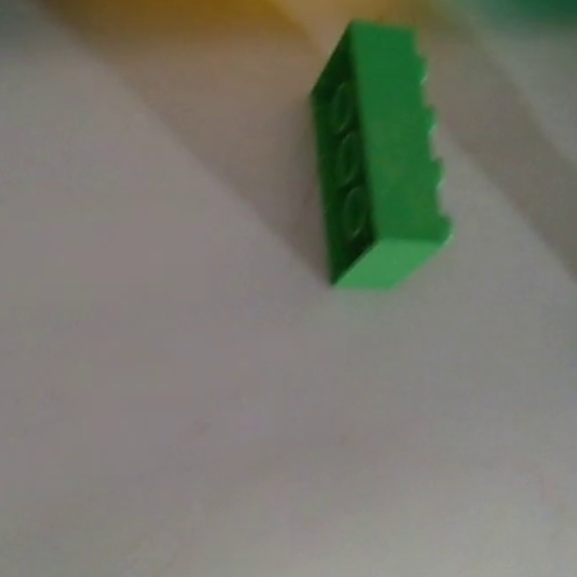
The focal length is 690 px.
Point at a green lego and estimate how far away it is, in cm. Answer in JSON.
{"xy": [375, 123], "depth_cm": 17.2}
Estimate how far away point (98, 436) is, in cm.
16.7
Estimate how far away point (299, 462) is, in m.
0.179
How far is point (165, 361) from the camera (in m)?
0.176
